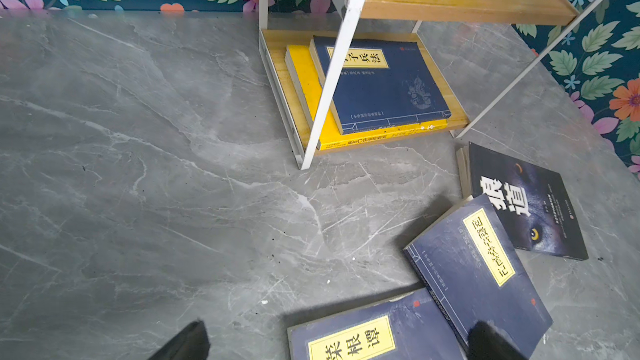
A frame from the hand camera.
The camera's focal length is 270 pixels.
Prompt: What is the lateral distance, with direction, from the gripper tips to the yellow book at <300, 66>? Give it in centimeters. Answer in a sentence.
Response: To line the gripper up with the yellow book at <300, 66>, it needs to move 5.4 cm left.

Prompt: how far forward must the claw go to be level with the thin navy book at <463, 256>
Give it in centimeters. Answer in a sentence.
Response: The thin navy book at <463, 256> lies ahead of the gripper tips, along the gripper axis, by 20.2 cm.

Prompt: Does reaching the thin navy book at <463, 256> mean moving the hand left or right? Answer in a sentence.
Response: With respect to the fingers, the thin navy book at <463, 256> is located on the right.

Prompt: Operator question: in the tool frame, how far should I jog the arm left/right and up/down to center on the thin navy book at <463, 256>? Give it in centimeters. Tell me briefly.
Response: You'd move 15.3 cm right and 14.3 cm down.

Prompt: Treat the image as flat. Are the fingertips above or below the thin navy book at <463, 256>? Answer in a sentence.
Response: In the image, the fingertips are below the thin navy book at <463, 256>.

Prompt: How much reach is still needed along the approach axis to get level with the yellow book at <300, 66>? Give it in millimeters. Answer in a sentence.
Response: Counting only the direction the gripper points, the yellow book at <300, 66> is ahead of the jaw tips by 309 mm.

